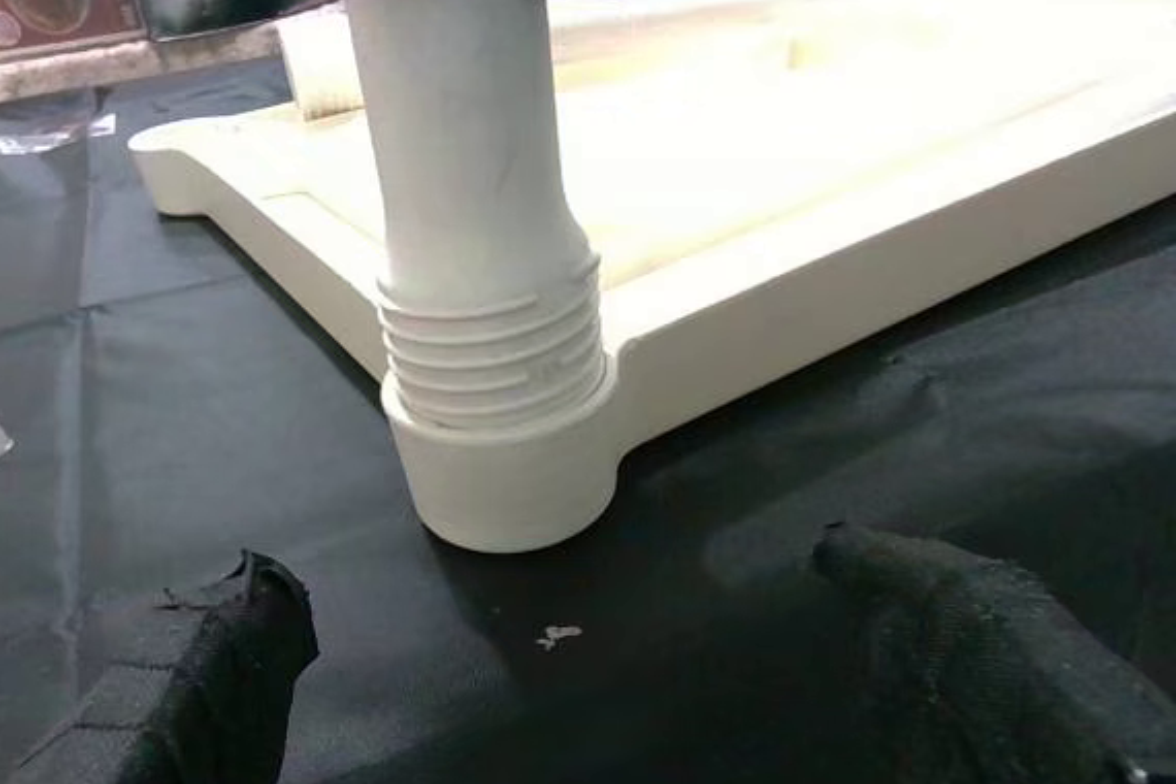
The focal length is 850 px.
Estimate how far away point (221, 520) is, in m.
0.21
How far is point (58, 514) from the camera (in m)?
0.23
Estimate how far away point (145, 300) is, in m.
0.34
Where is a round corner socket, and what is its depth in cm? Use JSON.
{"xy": [512, 490], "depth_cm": 17.8}
